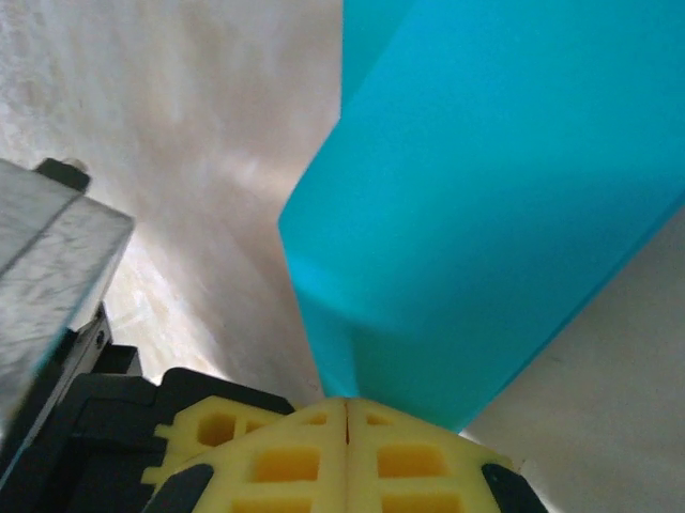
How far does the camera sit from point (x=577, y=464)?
0.077 m
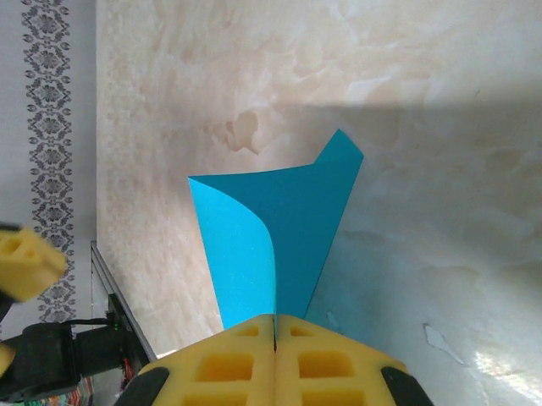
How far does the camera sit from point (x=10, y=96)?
0.586 m
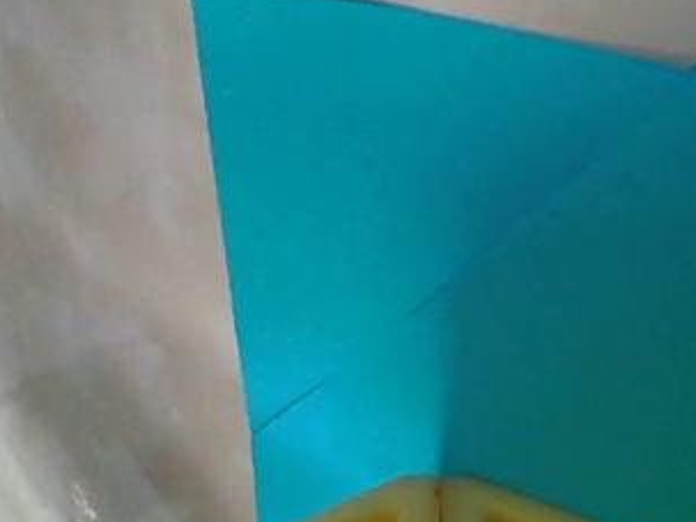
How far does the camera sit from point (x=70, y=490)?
0.201 m
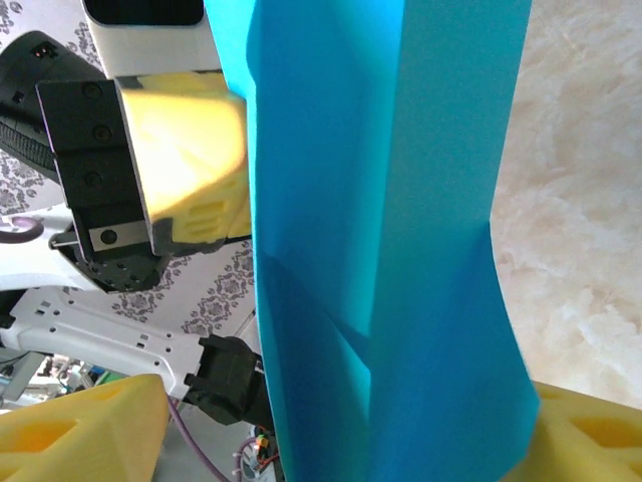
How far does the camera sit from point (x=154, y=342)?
0.440 m
